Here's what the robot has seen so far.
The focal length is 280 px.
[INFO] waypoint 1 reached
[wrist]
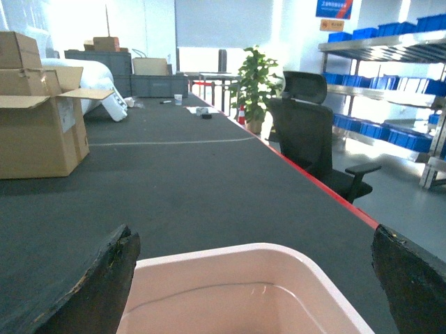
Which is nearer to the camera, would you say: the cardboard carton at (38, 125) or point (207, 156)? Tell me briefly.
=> The cardboard carton at (38, 125).
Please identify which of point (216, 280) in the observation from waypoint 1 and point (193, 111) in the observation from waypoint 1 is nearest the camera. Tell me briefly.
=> Point (216, 280) in the observation from waypoint 1.
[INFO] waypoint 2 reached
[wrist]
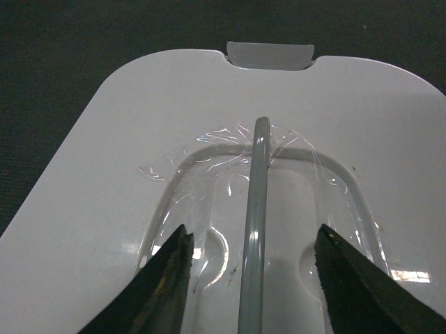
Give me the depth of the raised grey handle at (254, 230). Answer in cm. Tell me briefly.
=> Somewhere near 9.9 centimeters.
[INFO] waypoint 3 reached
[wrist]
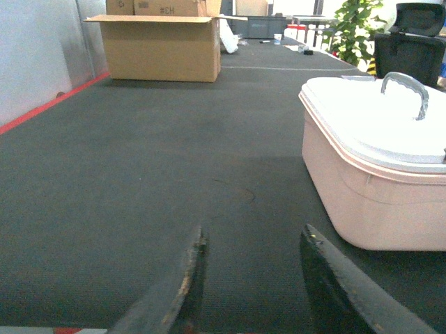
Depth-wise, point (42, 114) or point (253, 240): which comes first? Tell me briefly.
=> Point (253, 240) is the nearer one.
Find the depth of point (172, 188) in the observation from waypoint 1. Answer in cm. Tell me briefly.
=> About 84.1 centimeters.
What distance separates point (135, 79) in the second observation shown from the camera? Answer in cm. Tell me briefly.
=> Estimated at 20.4 centimeters.
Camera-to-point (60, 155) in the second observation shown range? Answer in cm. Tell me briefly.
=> I'd estimate 15.8 centimeters.
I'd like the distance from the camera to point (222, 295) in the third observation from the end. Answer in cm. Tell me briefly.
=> Estimated at 32.5 centimeters.
